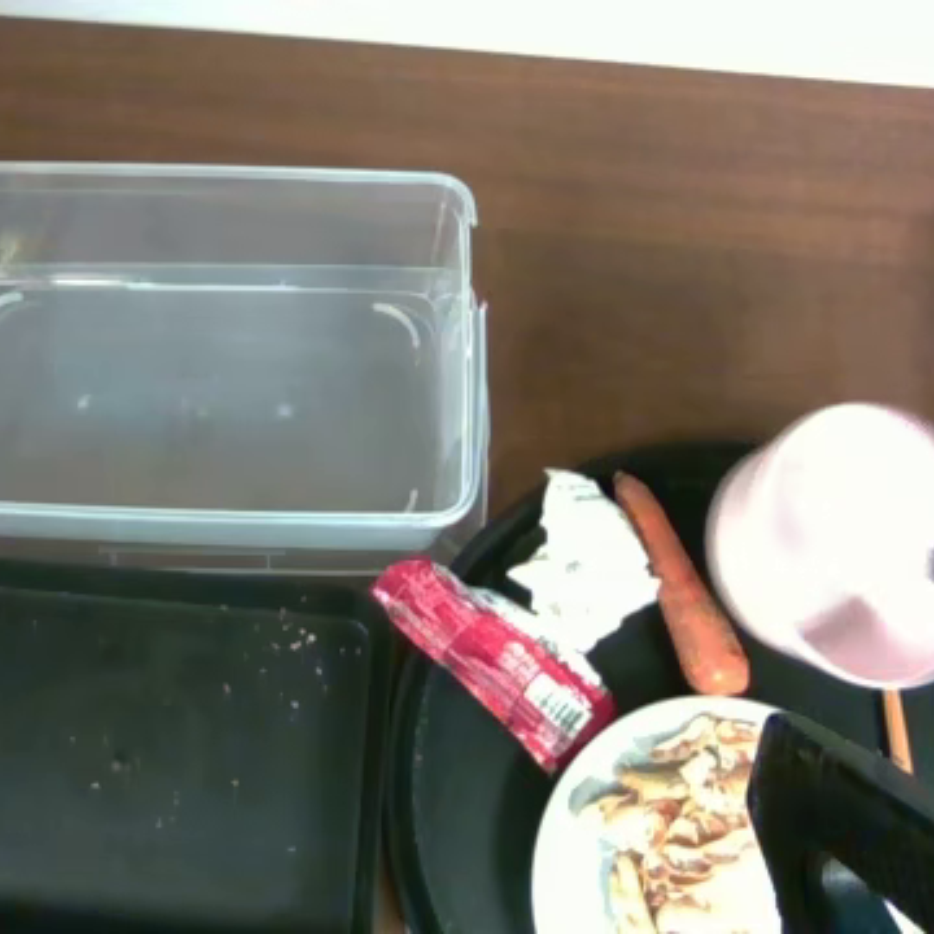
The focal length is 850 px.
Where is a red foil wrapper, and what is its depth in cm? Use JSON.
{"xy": [470, 631], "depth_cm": 42.1}
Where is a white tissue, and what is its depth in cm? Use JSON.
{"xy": [587, 579], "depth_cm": 43.7}
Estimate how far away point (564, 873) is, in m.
0.401
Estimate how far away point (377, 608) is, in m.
0.447
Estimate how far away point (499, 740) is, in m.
0.430
